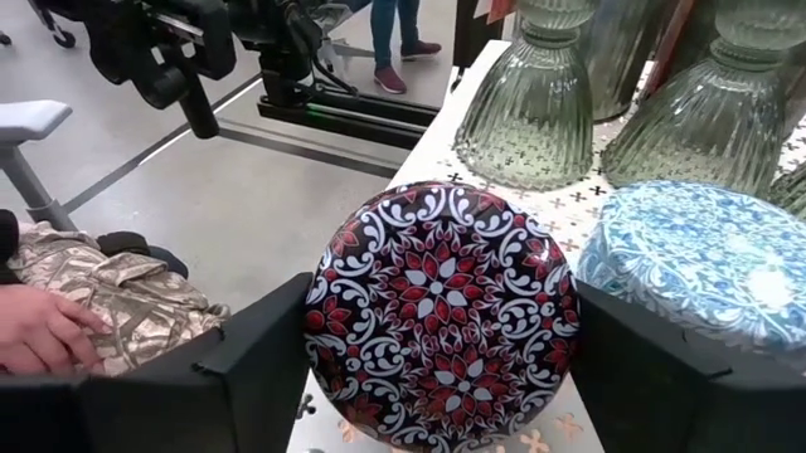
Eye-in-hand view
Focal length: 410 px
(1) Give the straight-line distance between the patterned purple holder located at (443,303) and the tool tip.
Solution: 2.1cm.
